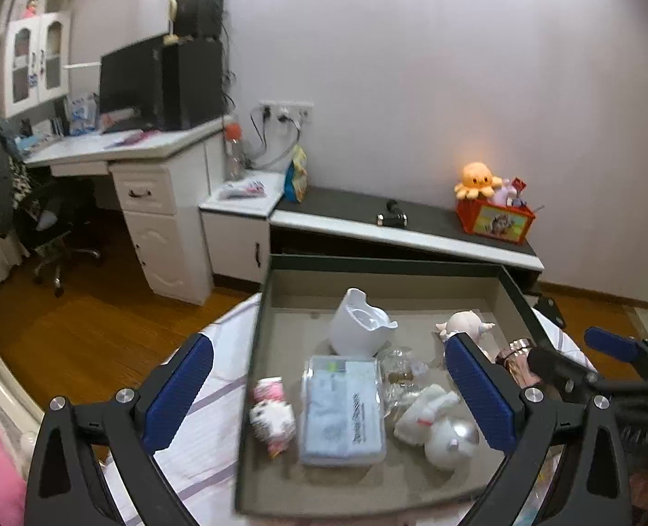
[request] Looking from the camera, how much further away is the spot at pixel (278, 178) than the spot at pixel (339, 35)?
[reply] 350 mm
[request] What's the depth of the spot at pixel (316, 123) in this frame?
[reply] 1129 mm
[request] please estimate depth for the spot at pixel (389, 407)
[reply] 213 mm
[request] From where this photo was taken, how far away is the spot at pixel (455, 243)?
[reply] 1011 mm
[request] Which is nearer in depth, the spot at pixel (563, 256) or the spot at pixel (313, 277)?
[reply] the spot at pixel (313, 277)
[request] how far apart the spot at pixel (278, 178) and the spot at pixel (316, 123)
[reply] 301 mm
